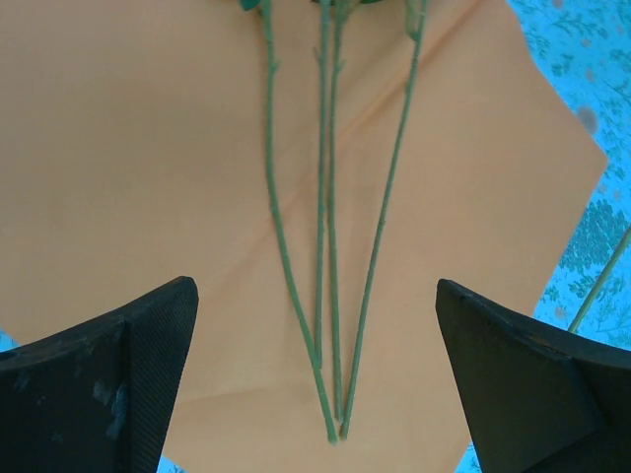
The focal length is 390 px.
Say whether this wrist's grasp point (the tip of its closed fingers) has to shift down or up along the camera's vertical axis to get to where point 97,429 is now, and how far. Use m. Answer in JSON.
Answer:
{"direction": "down", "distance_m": 0.023}

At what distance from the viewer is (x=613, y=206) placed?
19.50 inches

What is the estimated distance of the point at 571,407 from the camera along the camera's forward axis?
0.069 m

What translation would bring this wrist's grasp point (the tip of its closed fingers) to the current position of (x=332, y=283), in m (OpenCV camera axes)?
(0.017, 0.021, 0.182)

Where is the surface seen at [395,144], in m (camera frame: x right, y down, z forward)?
(0.082, -0.090, 0.375)

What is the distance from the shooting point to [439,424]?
35.4 cm

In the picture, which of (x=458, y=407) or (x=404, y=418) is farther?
(x=458, y=407)

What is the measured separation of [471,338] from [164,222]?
0.239 metres

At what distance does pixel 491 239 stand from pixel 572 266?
0.424 feet

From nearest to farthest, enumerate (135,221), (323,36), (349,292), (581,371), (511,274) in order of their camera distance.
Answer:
(581,371), (135,221), (349,292), (323,36), (511,274)

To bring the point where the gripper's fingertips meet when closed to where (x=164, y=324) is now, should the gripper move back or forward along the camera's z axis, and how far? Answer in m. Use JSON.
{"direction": "back", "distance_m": 0.031}

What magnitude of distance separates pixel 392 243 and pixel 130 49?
27.1 centimetres

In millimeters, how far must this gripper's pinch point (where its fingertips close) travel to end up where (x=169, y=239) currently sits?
176

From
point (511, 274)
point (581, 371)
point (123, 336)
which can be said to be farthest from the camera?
point (511, 274)

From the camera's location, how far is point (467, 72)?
1.397ft

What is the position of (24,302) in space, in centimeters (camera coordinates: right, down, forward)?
(-18.8, 4.2, 25.0)

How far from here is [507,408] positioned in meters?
0.092

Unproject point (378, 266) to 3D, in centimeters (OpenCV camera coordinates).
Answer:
(6.0, 2.7, 35.1)

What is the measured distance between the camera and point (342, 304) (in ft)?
1.094

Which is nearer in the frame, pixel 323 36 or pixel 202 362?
pixel 202 362

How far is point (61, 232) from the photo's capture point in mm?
263

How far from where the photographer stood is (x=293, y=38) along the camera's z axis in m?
0.348

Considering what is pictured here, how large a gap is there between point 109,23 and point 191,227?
168 millimetres

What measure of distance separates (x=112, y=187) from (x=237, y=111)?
11.5cm

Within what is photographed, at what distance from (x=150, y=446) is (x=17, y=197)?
227 mm

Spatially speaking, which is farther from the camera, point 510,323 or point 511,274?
point 511,274

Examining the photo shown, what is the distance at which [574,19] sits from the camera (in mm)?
515
